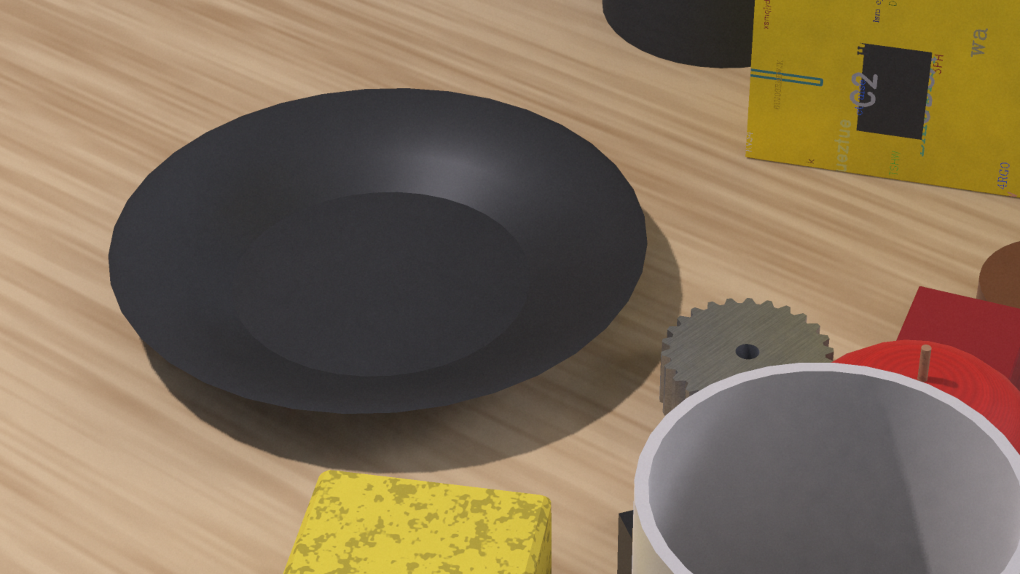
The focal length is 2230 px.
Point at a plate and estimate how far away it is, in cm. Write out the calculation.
Pixel: (377, 250)
Edge pixels: (108, 258), (647, 243)
Apparent size = √((647 - 108)² + (258 - 243)²) = 539 px
Actual size ≈ 16.4 cm
Distance from the camera = focal length · actual size / apparent size = 2230 · 16.4 / 539 = 67.9 cm
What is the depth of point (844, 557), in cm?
53.6
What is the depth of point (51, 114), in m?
0.779
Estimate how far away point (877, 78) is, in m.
0.718
